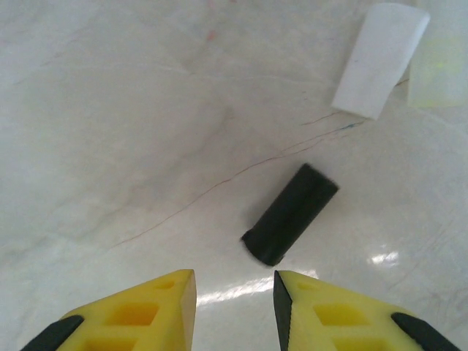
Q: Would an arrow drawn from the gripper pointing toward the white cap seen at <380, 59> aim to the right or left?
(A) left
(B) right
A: B
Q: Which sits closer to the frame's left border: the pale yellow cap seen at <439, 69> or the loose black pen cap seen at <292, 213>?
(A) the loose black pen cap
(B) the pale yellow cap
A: A
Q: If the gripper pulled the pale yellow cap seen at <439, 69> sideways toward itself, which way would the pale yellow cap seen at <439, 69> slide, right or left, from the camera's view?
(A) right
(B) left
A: B
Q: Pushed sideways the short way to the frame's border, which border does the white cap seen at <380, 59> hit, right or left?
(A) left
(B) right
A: B
